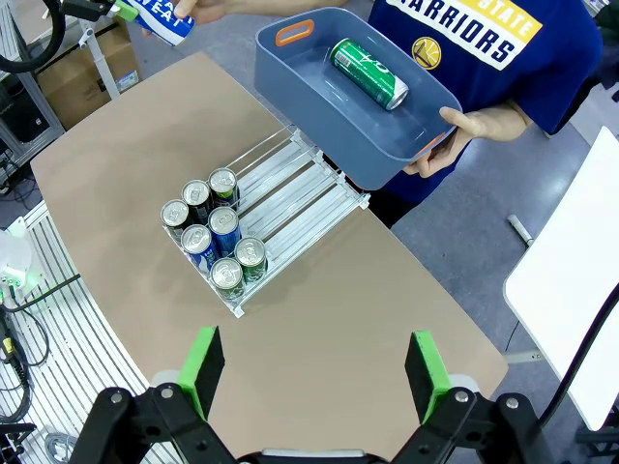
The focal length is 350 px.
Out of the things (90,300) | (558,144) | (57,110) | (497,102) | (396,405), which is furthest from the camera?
(558,144)

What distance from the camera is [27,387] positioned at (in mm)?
630

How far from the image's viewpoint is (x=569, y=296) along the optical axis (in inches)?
30.42

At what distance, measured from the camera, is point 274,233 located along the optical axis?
72.4 cm

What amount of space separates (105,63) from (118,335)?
1593 mm

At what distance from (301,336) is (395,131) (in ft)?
1.356

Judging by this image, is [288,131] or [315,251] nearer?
[315,251]

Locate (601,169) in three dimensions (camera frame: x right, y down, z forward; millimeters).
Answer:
(1118, -279, 962)

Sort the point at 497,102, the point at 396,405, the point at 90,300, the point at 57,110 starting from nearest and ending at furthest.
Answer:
the point at 497,102
the point at 396,405
the point at 90,300
the point at 57,110

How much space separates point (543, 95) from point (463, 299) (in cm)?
142.6

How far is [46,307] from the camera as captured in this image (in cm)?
72.0

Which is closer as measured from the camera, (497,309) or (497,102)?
(497,102)

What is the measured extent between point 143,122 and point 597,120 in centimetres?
389.7

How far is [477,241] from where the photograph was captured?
1839 mm

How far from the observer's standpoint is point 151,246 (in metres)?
0.685

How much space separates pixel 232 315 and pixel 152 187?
34.7 centimetres

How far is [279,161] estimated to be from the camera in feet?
2.565

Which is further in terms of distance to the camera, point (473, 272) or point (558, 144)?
point (558, 144)

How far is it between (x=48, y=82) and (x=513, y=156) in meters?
2.994

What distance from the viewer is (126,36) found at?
1.547 meters

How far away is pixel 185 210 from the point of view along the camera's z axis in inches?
23.06

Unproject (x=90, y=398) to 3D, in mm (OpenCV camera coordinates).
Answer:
(-529, 380, 669)

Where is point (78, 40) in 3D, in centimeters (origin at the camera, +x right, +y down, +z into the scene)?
(-136.4, -120.8, 149.0)
